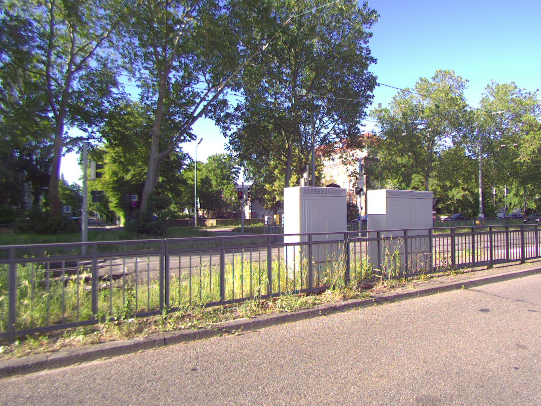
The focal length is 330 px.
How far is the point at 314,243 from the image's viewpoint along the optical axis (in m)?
5.31

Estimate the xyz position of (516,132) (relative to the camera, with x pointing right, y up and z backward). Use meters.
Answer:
(32.23, 8.91, -41.73)

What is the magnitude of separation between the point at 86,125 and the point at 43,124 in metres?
3.74

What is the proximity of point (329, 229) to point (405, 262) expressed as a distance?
182 centimetres

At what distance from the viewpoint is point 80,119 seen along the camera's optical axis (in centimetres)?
2300

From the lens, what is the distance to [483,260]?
7283 millimetres

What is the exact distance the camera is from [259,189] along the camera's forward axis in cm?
5590

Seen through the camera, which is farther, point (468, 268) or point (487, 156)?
point (487, 156)

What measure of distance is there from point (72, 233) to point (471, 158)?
4407 cm

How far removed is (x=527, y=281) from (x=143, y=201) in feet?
61.6

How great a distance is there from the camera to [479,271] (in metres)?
6.61

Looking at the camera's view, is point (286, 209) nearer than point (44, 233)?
Yes

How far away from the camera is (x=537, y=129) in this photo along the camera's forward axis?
39.0 meters

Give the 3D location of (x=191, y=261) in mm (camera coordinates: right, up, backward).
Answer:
(-2105, -1505, -9048)

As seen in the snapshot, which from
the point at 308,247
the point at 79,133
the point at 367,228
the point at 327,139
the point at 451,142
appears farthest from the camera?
the point at 451,142

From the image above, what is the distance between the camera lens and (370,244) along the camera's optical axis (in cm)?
650

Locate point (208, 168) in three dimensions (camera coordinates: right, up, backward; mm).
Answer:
(-12973, 6959, -71680)

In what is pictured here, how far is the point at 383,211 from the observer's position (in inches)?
246

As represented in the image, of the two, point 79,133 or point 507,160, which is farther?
point 507,160

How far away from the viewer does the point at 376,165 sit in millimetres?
38021

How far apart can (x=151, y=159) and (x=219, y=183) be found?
54033 mm

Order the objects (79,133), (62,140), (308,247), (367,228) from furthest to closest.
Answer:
1. (79,133)
2. (62,140)
3. (367,228)
4. (308,247)

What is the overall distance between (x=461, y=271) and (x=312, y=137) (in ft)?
88.5
